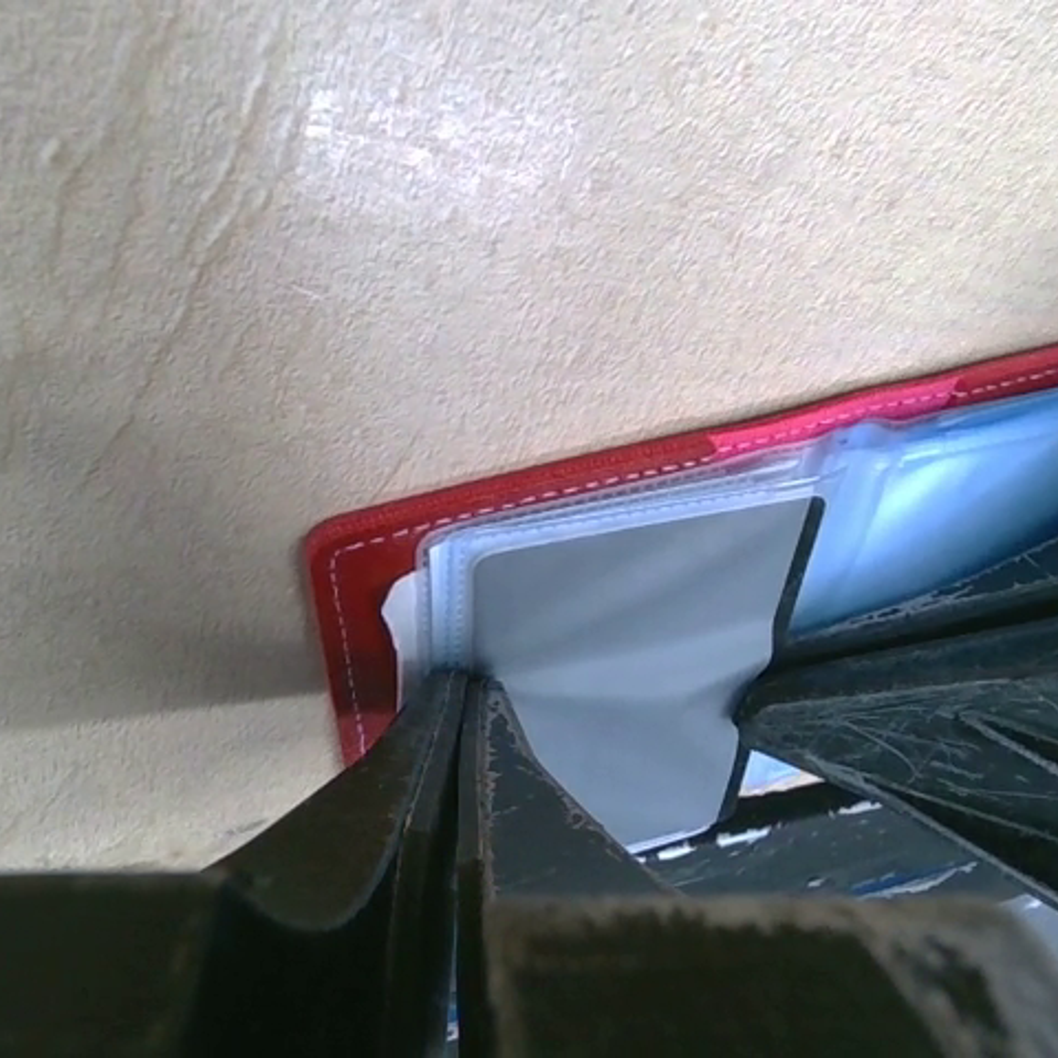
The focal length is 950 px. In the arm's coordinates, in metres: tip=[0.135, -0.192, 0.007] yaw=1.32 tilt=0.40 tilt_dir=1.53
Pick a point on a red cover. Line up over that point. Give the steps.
Red cover: pixel (360, 545)
Where the gripper would land: (452, 666)
Gap right in the image ≈ -0.013 m
Gap up in the image ≈ 0.034 m
Image right, in the arm's axes = (cos(yaw), sin(yaw)) = (cos(1.32), sin(1.32)) = (0.248, 0.969)
Image up, in the arm's axes = (-sin(yaw), cos(yaw)) = (-0.969, 0.248)
Move = gap right * image right + gap up * image up = -0.013 * (0.248, 0.969) + 0.034 * (-0.969, 0.248) = (-0.036, -0.004) m
Goal = tip + move = (0.135, -0.192) + (-0.036, -0.004) = (0.099, -0.196) m
Length of the move = sqrt((-0.036)^2 + (-0.004)^2) = 0.036 m
Lined up to begin with (within 0.02 m)? 0.036 >= 0.02, so no
